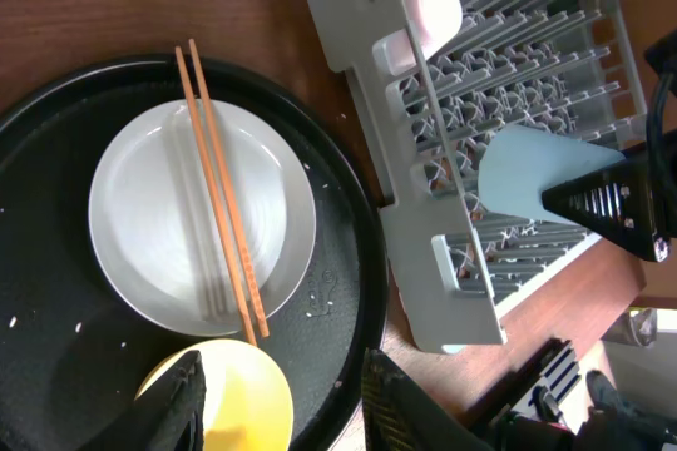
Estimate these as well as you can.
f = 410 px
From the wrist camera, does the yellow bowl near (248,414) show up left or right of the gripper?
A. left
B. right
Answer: A
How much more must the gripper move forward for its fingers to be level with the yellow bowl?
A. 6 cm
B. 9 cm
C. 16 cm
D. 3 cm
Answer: C
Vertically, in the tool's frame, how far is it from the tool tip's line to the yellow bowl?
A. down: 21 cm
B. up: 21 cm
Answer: A
